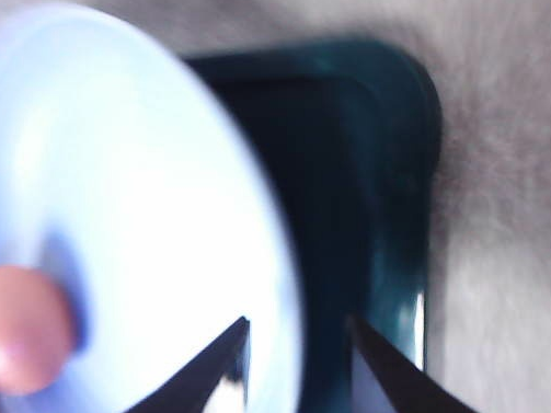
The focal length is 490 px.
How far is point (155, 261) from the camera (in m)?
0.20
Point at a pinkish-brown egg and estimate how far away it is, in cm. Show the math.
Location: (13, 325)
Opposite edges: (14, 266), (14, 393)
Size in the image = 393 − 266 = 127 px
Actual size ≈ 5.5 cm
Distance = focal length × actual size ÷ size in the image = 490 × 5.5 ÷ 127 = 21.2 cm
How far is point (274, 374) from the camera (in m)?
0.16
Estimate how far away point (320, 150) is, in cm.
15.0
